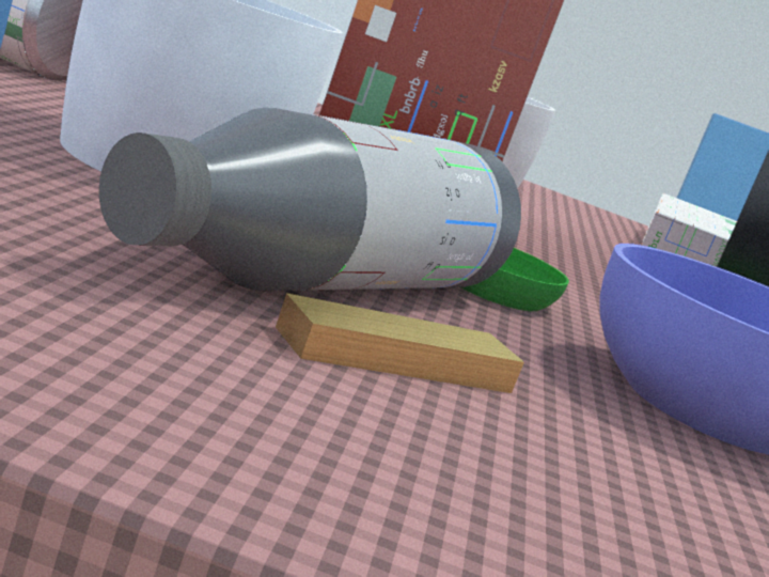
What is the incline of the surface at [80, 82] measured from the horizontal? 85°
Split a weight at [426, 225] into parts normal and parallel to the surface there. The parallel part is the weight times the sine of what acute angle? 81°
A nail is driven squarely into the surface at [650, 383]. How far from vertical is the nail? 46°
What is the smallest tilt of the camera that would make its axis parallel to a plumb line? 76°
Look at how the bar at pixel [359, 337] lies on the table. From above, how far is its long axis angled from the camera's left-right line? 26°
